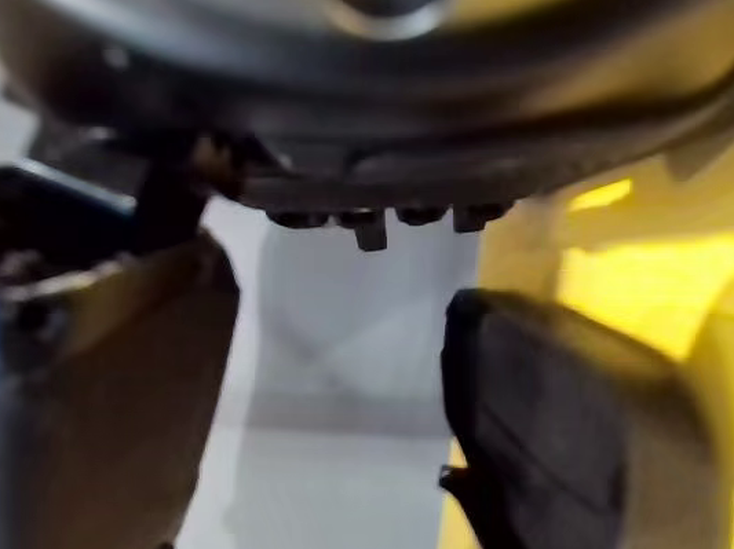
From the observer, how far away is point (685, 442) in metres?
0.14

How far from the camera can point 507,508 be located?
7.65 inches

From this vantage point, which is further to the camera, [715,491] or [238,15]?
[715,491]

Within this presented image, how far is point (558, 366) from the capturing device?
0.18 meters

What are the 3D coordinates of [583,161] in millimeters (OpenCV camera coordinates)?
(33, -17, 67)

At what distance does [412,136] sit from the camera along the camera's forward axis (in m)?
0.06

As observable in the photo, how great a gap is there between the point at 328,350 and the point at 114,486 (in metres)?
0.72

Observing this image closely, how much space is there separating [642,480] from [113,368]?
14.8 cm

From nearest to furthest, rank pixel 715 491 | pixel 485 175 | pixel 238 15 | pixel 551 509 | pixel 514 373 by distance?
pixel 238 15, pixel 485 175, pixel 715 491, pixel 551 509, pixel 514 373

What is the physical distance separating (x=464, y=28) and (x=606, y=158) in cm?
3.1

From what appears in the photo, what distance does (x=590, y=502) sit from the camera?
14.4cm

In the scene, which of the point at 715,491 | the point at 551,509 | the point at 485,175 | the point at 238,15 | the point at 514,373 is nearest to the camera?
the point at 238,15

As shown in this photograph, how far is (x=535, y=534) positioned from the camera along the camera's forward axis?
0.566ft

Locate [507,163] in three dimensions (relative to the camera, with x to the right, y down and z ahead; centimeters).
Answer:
(2.2, -1.7, 6.7)

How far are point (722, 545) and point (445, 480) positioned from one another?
0.12 m

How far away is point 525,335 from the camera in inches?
8.10

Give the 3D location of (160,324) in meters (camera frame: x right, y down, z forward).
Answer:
(-0.030, 0.007, 0.059)

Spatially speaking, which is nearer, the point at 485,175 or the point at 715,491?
the point at 485,175

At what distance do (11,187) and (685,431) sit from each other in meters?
0.19

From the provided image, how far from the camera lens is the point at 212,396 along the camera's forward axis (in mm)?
77

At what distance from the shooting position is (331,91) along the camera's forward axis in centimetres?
5.5

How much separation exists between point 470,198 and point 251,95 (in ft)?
0.14

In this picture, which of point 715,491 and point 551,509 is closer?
point 715,491
